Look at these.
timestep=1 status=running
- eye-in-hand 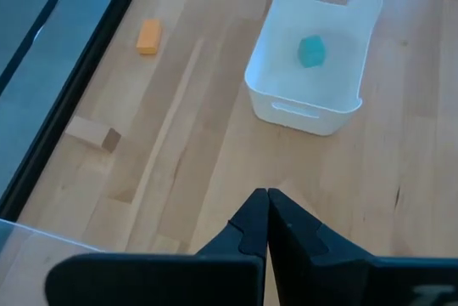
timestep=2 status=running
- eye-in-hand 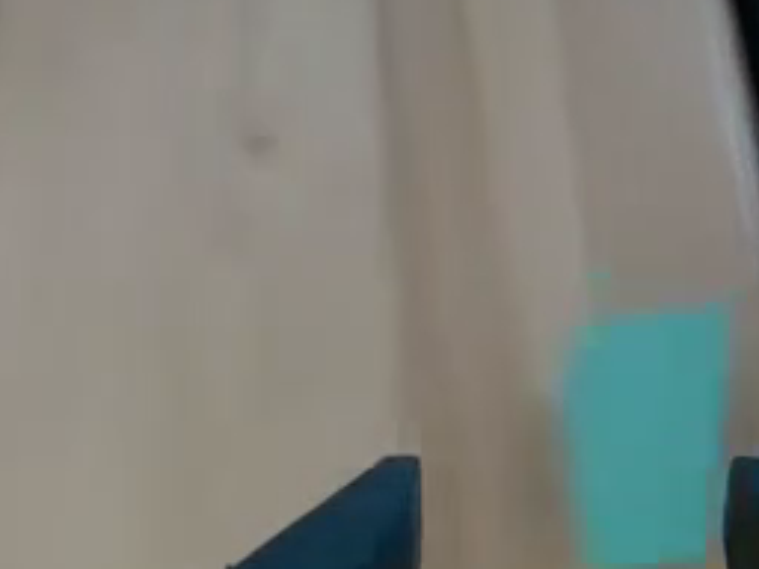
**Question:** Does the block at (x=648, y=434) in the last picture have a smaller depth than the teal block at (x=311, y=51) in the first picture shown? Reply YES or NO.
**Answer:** YES

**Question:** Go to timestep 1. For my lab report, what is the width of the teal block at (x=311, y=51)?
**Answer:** approx. 41 mm

